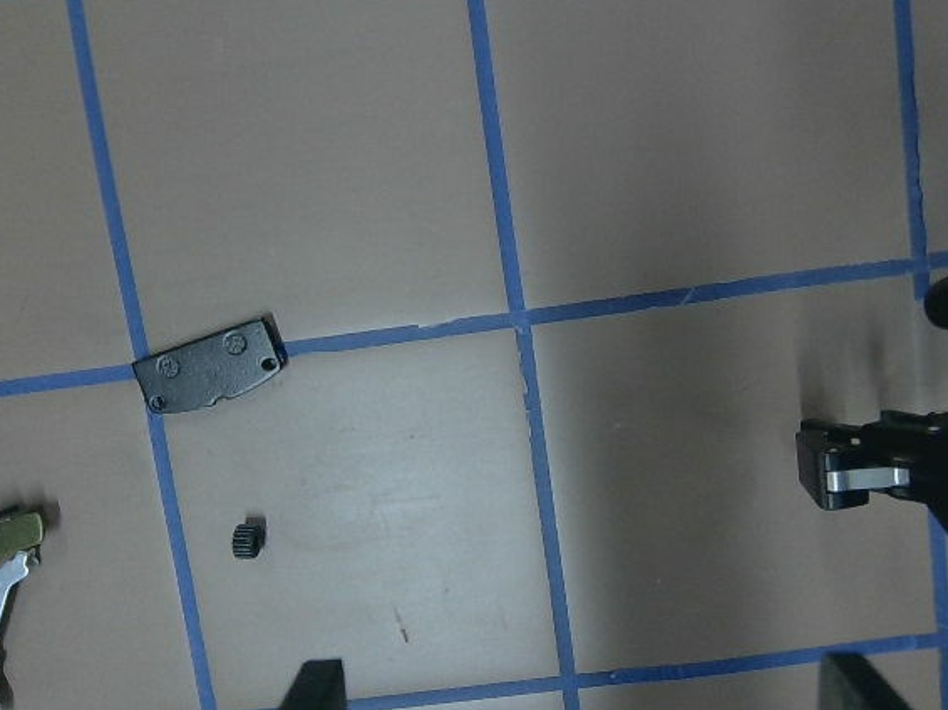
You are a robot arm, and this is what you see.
[request] lateral delta fingertips to the small dark round bearing gear
[millimeters]
[reply] left 183 mm
